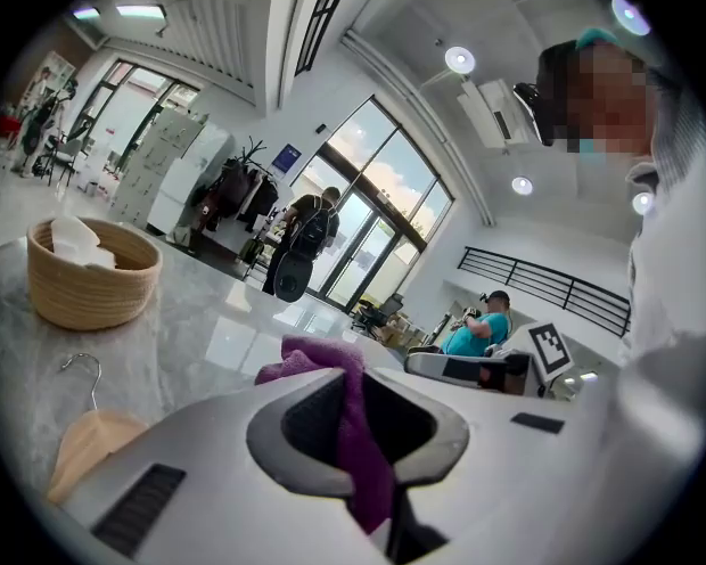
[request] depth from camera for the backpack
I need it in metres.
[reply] 1.51 meters
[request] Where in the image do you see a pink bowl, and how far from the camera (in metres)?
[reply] I can't tell, because I don't see any pink bowl.
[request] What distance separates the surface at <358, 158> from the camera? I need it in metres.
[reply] 3.09 meters
